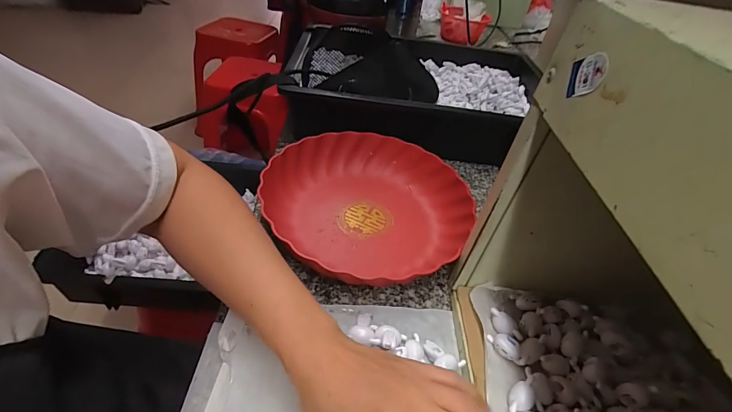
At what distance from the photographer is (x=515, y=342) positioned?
1.025 feet

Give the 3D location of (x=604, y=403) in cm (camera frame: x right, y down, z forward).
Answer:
(19.3, 16.0, 29.2)

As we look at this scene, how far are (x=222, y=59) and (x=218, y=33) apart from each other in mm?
110

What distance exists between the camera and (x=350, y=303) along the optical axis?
14.07 inches

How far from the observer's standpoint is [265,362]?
11.90 inches

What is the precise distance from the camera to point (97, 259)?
61.2cm

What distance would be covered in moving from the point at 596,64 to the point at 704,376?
1.009 feet

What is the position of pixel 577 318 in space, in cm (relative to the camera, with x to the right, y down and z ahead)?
(20.1, 10.6, 34.1)

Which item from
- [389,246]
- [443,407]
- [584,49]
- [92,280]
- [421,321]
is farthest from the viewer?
[92,280]

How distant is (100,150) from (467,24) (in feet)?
3.325

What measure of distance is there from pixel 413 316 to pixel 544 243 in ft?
0.452

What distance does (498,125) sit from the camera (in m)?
0.512

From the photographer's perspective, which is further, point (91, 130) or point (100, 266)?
point (100, 266)

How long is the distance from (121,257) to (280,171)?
38.0 cm

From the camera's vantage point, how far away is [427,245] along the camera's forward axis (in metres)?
0.422

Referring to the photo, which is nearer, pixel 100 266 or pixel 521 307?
pixel 521 307

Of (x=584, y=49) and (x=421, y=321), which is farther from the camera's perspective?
(x=421, y=321)

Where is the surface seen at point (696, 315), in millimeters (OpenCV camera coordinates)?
(109, 36, 118)

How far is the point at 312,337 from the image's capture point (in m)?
0.244

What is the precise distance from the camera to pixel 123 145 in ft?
0.816

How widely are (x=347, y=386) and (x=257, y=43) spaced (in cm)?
173.3

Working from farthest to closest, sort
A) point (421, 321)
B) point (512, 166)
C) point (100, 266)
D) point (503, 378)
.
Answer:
point (100, 266) > point (421, 321) > point (503, 378) > point (512, 166)

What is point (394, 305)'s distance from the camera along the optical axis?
363 millimetres
